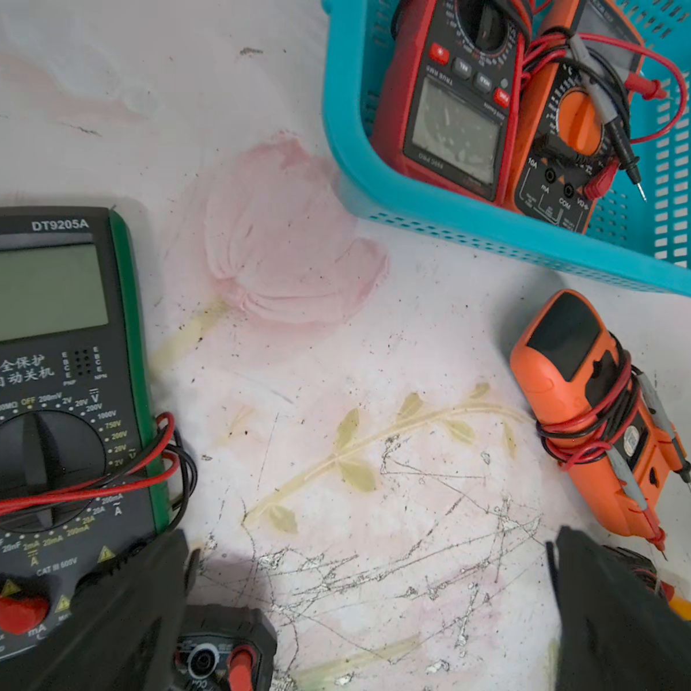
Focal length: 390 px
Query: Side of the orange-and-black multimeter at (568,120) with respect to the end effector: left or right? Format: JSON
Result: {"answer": "right"}
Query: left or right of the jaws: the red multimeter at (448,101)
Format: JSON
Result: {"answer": "right"}
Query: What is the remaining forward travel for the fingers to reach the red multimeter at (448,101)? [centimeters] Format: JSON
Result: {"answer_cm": 18.5}
